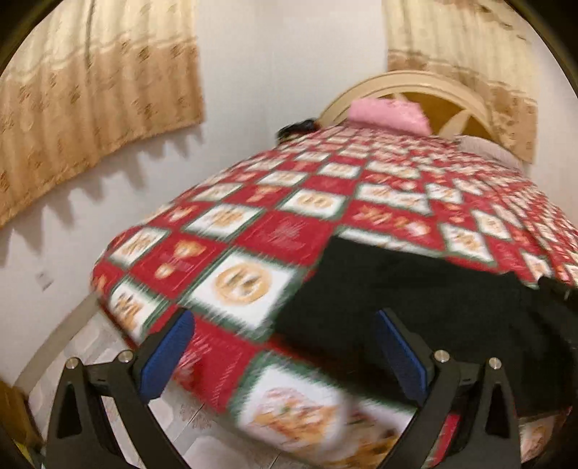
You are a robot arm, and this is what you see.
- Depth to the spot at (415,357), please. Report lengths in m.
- 0.063 m.
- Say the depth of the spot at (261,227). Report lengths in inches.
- Close to 11.2 in.
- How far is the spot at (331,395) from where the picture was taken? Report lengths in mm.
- The spot at (331,395) sits about 122 mm away.
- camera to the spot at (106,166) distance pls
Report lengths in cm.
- 77.0 cm.
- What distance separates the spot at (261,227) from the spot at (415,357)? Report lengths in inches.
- ~9.6 in
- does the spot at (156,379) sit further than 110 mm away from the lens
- no
